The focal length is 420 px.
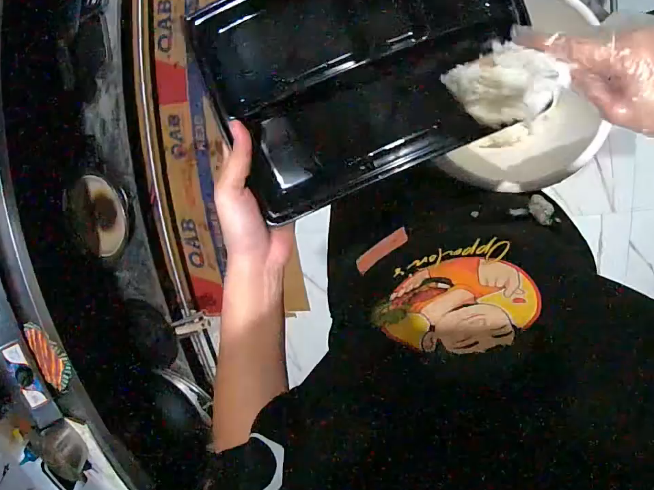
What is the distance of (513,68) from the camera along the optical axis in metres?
0.225

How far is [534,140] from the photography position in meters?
0.599

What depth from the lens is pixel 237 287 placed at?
0.342m

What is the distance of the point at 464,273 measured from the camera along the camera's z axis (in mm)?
305
